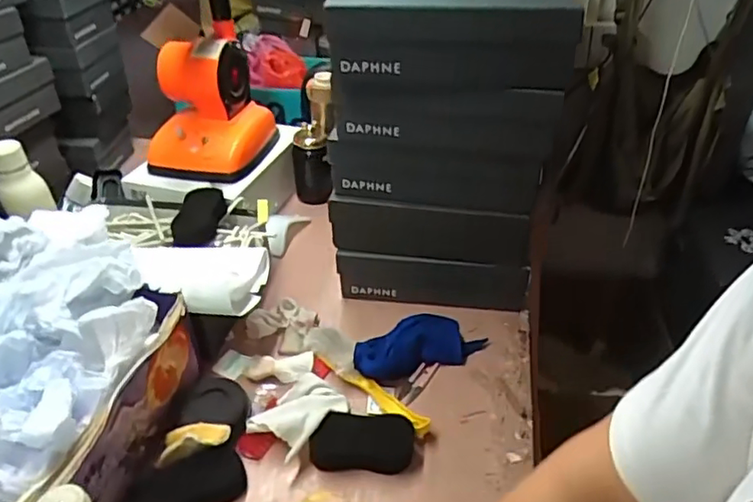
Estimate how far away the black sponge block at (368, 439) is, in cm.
72.9
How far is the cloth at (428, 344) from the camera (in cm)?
86.5
